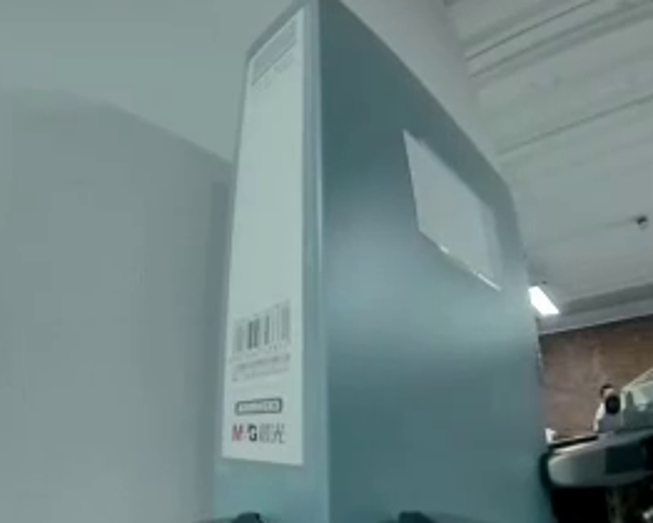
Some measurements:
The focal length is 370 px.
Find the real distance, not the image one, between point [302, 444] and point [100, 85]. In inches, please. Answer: 8.5
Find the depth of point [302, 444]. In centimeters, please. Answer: 8.9
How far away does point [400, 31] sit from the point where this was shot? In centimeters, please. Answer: 66.0
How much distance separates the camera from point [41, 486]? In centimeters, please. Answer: 11.6
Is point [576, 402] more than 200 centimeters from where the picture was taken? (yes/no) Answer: yes
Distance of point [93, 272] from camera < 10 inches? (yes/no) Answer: yes
